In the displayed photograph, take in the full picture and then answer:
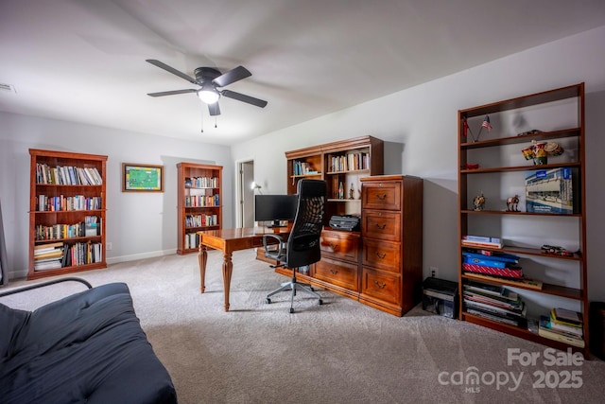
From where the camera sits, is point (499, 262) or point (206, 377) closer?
point (206, 377)

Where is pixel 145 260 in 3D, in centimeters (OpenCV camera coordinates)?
(-298, 111, 458)

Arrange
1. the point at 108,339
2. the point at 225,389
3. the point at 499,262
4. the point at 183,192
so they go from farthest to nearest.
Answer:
the point at 183,192, the point at 499,262, the point at 225,389, the point at 108,339

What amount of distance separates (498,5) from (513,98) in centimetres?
75

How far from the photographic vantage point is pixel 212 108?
113 inches

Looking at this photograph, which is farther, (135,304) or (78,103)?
(78,103)

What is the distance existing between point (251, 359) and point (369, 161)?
2.40m

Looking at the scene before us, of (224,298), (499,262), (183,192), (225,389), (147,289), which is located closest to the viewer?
(225,389)

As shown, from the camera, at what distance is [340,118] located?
12.2ft

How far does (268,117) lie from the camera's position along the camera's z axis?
13.2ft

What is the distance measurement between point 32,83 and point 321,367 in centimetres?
419

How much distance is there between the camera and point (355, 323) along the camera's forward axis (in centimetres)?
232

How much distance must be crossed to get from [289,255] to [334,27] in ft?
6.90

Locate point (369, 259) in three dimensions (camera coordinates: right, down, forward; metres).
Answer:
(0.75, 0.65, 2.73)

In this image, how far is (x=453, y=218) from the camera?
103 inches

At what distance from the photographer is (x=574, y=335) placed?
5.99ft

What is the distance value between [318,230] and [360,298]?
0.91m

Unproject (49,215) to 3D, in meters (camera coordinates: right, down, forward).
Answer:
(-4.10, 0.21, 3.92)

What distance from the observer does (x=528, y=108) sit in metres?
2.21

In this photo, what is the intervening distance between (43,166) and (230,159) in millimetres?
3246

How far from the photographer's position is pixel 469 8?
1.72m

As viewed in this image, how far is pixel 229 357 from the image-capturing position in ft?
6.03

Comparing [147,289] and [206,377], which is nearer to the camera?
[206,377]
